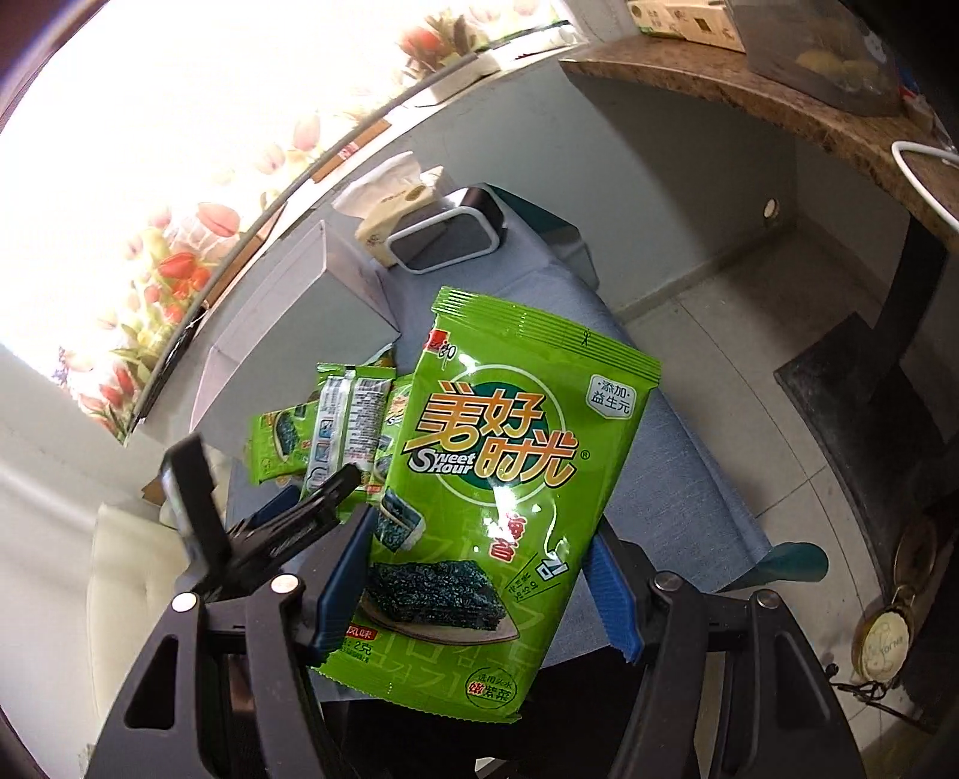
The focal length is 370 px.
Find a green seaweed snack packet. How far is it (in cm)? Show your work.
Location: (524, 409)
Endpoints: (385, 481), (588, 544)
Apparent size = √((588 - 385)² + (544 - 481)²) = 213 px
True size ≈ 5.9 cm
Depth = focal length × true size / apparent size = 370 × 5.9 / 213 = 10.2 cm
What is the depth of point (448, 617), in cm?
9.3
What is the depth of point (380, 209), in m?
0.435
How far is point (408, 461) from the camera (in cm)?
10.1
